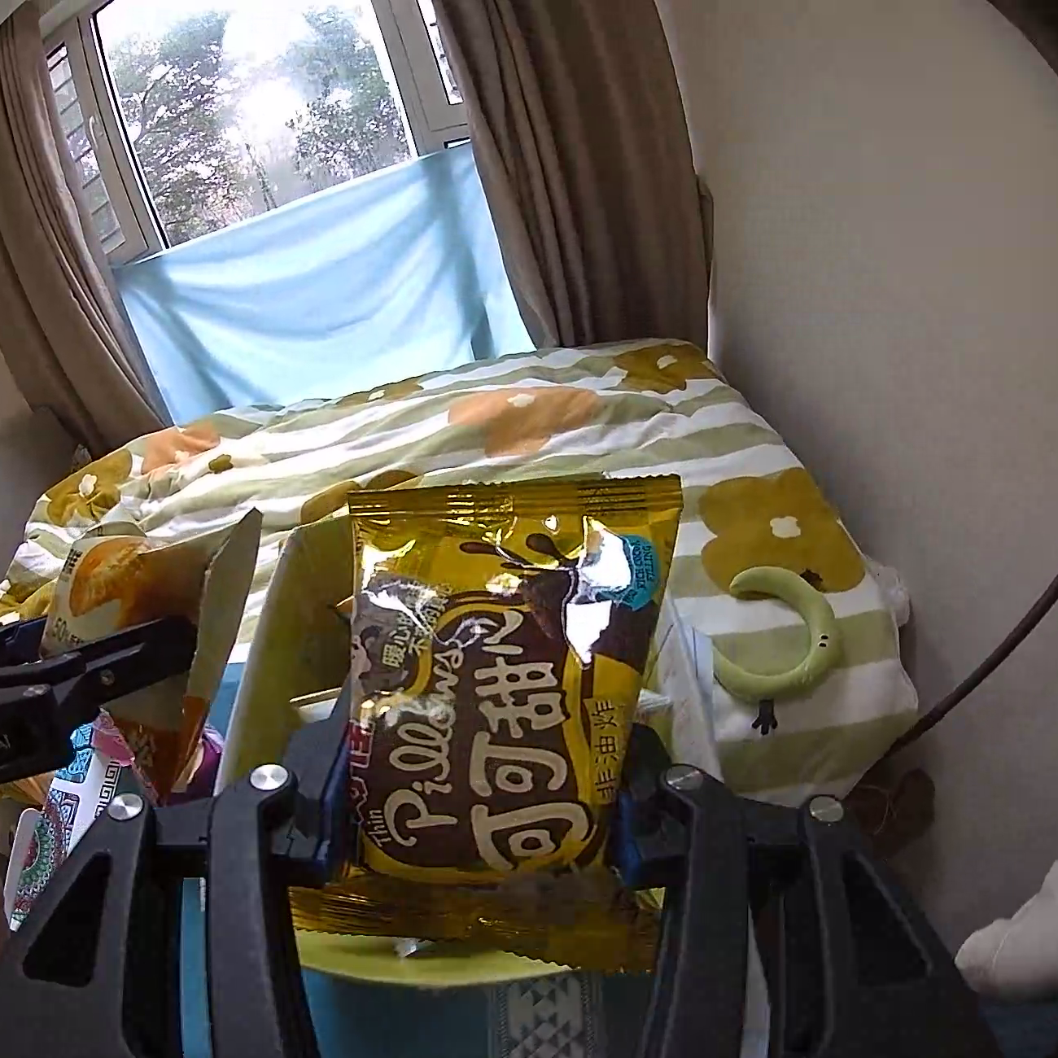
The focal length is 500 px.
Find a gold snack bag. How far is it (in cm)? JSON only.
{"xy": [504, 608], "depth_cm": 8.7}
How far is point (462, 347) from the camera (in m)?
1.395
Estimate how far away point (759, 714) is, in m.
0.453
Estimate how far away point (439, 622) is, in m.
0.088
